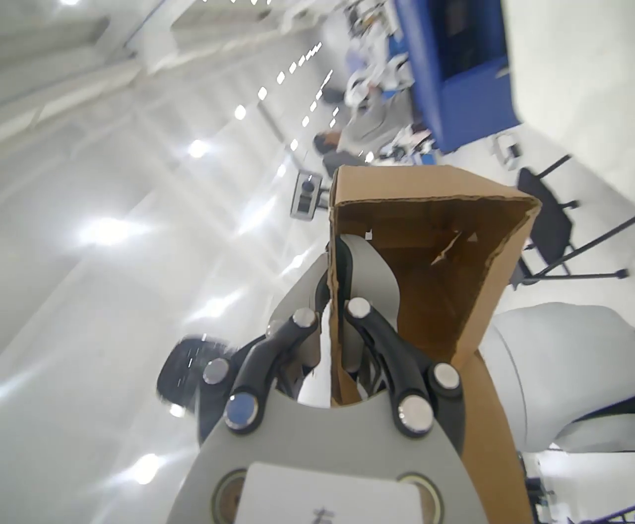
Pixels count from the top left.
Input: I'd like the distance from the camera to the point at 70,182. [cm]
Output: The camera sees the point at 70,182 at a depth of 286.7 centimetres.
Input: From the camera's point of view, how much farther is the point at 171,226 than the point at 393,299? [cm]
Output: Relative to the point at 393,299, the point at 171,226 is further back by 357.7 centimetres.
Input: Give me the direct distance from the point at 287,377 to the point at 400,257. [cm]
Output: Going straight from the point at 287,377 to the point at 400,257 covers 13.6 centimetres.
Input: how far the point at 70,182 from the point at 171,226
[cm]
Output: Taking depth into account, the point at 70,182 and the point at 171,226 are 135.9 centimetres apart.
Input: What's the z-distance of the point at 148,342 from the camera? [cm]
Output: Relative to the camera, the point at 148,342 sits at a depth of 314.7 centimetres.
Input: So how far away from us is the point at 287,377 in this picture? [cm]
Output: Along the camera's viewing axis, the point at 287,377 is 7.9 centimetres out.
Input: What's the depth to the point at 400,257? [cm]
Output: The distance from the camera to the point at 400,257 is 18.8 centimetres.
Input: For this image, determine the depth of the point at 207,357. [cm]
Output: Looking through the camera, the point at 207,357 is about 51.8 centimetres away.
